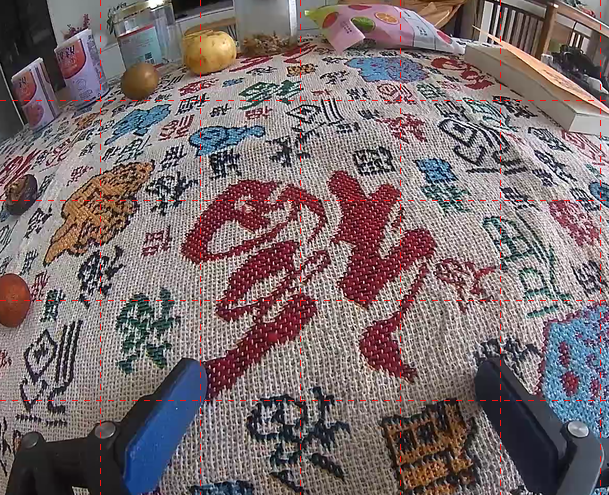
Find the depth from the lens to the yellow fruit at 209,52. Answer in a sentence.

The camera's distance to the yellow fruit at 209,52 comes out to 31.3 centimeters.

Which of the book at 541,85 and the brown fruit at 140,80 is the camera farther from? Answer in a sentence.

Of the two, the book at 541,85 and the brown fruit at 140,80, the farther is the brown fruit.

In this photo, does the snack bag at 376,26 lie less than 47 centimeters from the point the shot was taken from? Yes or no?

Yes.

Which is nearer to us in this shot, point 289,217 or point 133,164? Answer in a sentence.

In this photo, of point 289,217 and point 133,164, the one closer to the camera is point 289,217.

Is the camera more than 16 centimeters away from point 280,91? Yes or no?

Yes.

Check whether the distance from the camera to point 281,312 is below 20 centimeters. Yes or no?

Yes.

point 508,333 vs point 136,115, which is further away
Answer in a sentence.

Comparing how far point 508,333 and point 136,115 are from the camera, the farther is point 136,115.

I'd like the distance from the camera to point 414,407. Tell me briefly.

Point 414,407 has a depth from the camera of 9.6 centimeters.

